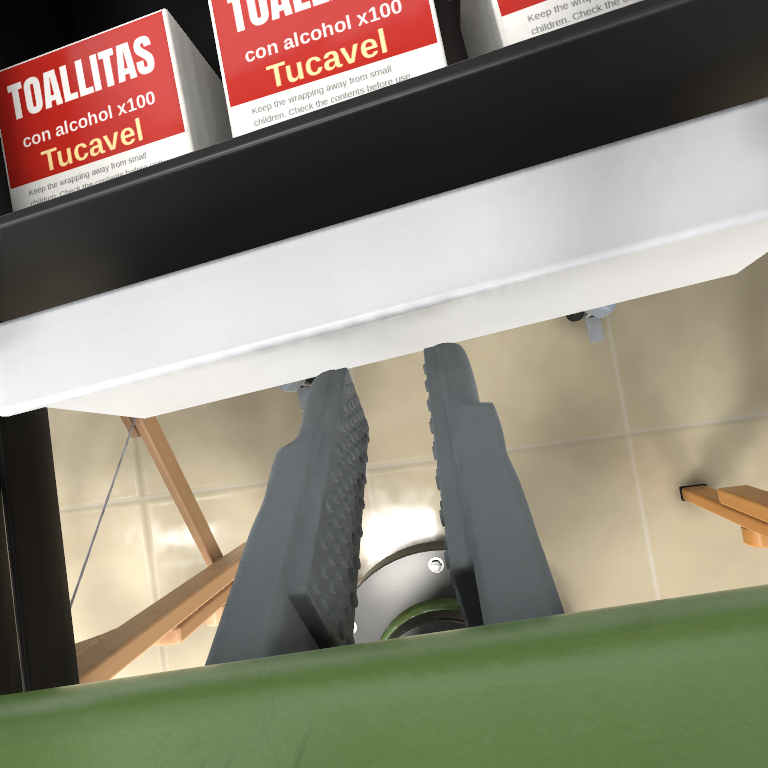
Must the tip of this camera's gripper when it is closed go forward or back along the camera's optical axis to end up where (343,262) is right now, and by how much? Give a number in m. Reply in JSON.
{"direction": "back", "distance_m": 0.041}

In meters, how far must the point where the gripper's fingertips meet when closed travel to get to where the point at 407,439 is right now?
0.70

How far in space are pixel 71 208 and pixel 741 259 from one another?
0.20 m

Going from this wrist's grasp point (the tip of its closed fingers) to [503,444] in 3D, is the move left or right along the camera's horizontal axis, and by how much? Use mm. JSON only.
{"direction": "right", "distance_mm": 18}

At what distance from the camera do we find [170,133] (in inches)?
6.01

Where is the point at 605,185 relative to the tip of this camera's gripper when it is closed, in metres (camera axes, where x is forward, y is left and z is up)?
(-0.050, -0.042, 0.035)

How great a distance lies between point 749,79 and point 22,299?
0.660 feet

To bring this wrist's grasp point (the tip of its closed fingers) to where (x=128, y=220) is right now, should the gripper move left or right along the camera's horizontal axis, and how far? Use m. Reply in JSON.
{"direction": "left", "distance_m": 0.063}

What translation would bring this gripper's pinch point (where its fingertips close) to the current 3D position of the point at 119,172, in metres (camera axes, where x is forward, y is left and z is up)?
(0.009, 0.091, 0.064)

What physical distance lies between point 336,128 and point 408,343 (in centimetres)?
9.8

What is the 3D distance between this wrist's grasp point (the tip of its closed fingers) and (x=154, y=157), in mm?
104

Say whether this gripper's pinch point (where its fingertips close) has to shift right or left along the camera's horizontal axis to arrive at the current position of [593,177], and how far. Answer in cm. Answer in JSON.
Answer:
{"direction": "right", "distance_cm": 4.0}

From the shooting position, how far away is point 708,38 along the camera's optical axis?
9.1 cm

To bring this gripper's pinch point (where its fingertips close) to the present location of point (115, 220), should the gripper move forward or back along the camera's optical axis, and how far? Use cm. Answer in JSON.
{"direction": "back", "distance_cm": 3.8}

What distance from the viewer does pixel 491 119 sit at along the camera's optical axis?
0.10 metres

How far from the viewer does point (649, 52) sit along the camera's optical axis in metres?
0.09

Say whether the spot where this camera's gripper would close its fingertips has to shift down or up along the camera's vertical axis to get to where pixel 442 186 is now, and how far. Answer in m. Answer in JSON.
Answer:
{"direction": "up", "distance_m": 0.048}

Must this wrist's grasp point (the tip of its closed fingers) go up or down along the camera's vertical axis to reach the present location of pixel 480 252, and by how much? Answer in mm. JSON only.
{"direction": "up", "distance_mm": 22}

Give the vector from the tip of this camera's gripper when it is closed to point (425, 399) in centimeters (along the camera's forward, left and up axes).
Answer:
(68.6, -7.0, -3.3)

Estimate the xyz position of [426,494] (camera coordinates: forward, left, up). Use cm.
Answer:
(82.7, -7.5, -19.5)
